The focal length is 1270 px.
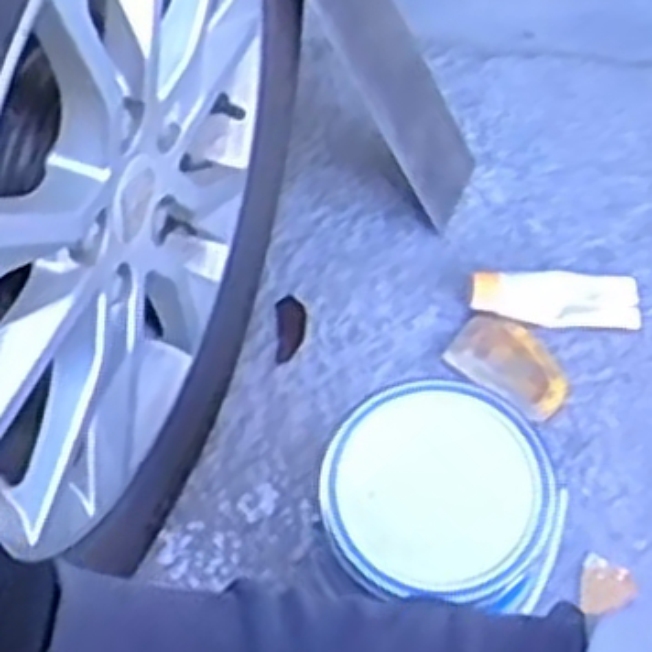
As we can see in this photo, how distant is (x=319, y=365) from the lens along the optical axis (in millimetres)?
1061

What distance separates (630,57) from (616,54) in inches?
0.58

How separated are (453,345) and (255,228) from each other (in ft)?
0.625

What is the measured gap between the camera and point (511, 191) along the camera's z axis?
1.140 meters

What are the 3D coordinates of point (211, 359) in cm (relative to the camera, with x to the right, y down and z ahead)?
(-8.8, 2.5, 99.8)

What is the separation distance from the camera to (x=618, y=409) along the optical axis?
3.388ft

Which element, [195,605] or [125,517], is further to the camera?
[125,517]

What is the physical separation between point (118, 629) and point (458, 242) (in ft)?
2.592

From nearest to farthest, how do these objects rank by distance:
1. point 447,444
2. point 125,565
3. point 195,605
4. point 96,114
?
1. point 195,605
2. point 96,114
3. point 125,565
4. point 447,444

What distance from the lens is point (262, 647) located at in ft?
1.213

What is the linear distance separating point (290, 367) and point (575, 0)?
1.620ft

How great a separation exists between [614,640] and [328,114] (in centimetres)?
87.1

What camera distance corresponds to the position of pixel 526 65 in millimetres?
1210

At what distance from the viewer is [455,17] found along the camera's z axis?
4.070 feet

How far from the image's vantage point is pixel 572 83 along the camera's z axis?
1.189m

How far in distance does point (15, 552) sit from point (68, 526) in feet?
0.238

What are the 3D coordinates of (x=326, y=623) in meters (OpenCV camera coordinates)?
(0.001, 0.085, 0.382)

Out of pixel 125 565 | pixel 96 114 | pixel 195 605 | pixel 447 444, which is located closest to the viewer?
pixel 195 605

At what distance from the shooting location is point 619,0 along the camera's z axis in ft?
4.102

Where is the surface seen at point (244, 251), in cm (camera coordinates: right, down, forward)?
(-6.5, -6.0, 103.0)

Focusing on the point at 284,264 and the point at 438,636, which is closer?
the point at 438,636

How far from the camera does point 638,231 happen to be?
1.113 metres

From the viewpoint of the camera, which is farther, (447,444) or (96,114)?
(447,444)
